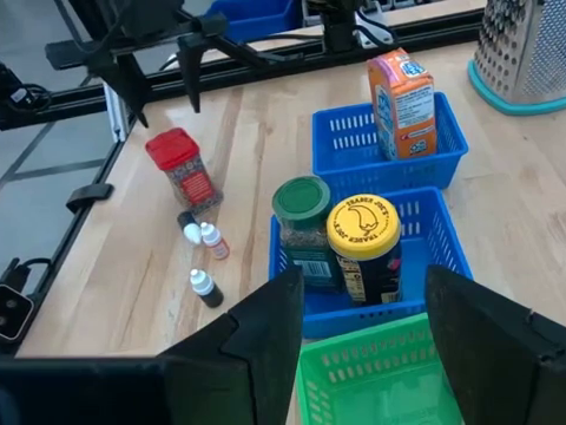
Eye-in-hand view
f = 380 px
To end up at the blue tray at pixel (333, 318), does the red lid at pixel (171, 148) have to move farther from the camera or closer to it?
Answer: Closer
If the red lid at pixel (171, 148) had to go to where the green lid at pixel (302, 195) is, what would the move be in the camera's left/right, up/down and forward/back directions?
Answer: Right by 15.1 centimetres, down by 5.9 centimetres and back by 12.8 centimetres
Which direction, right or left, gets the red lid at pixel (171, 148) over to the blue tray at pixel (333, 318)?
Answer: Right
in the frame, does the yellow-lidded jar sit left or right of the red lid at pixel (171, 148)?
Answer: Right
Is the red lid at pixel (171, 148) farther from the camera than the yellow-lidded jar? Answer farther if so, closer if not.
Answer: Farther
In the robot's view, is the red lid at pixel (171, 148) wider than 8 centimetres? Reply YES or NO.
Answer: NO
